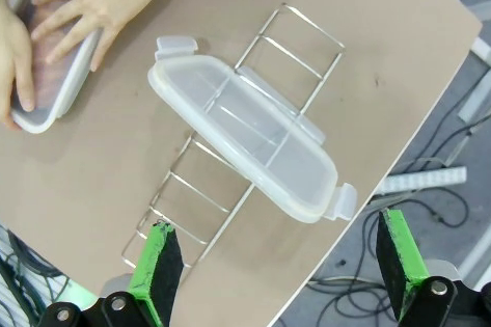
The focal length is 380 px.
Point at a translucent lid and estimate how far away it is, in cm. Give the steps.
Location: (251, 131)
Edges: (174, 56), (329, 204)
Apparent size = sqrt((329 - 174)^2 + (204 - 56)^2) = 214 px
True size: about 19.6 cm
Distance from the camera = focal length * true size / apparent size = 380 * 19.6 / 214 = 34.8 cm
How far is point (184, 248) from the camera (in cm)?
45.8
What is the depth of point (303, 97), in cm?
43.2
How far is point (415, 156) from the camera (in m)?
1.437
